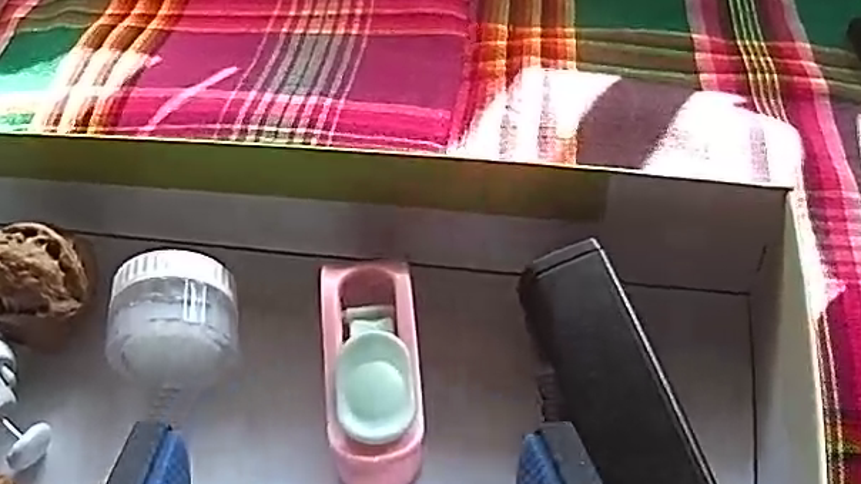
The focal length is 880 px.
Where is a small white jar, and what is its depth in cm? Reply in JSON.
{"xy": [174, 319], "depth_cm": 16.9}
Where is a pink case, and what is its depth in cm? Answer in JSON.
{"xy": [374, 376], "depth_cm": 15.7}
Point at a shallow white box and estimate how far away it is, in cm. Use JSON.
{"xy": [780, 298], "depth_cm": 15.6}
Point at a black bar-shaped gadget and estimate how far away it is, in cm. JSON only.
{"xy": [616, 383], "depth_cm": 14.3}
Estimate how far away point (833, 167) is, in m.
0.21
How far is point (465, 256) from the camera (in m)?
0.19
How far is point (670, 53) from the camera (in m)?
0.24
